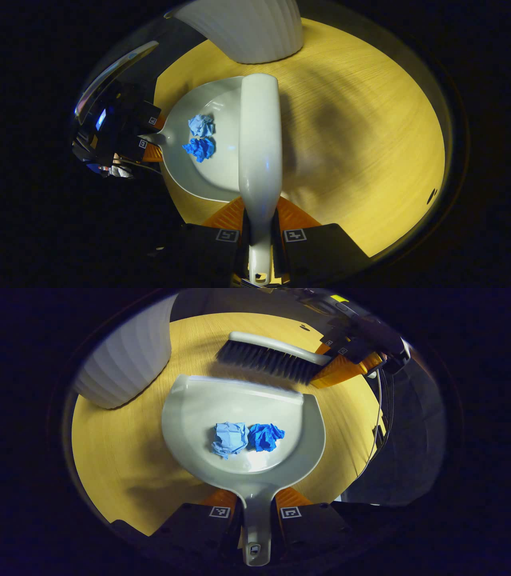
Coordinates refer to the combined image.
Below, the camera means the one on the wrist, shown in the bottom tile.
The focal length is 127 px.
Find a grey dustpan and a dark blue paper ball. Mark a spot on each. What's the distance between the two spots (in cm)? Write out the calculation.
Grey dustpan: pixel (199, 420), depth ~ 14.2 cm
Dark blue paper ball: pixel (264, 436), depth ~ 14.1 cm
Offset across the image ~ 8.0 cm
Depth offset = 14.2 - 14.1 = 0.1 cm
Straight-line distance = sqrt(offset across the image**2 + depth offset**2) = sqrt(8.0**2 + 0.1**2) = 8.0 cm
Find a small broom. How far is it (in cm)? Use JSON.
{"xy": [271, 354], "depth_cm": 12.6}
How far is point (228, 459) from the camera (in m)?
0.144
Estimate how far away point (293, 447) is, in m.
0.164
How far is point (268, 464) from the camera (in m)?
0.153
